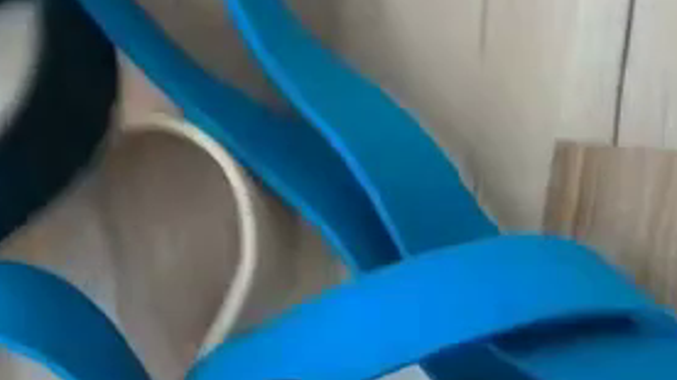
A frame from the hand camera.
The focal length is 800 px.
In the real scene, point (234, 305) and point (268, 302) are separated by 0.2 inches, point to point.
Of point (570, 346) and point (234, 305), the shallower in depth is point (570, 346).
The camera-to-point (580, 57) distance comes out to 4.6 inches.
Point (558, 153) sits 4.7 inches from the camera.
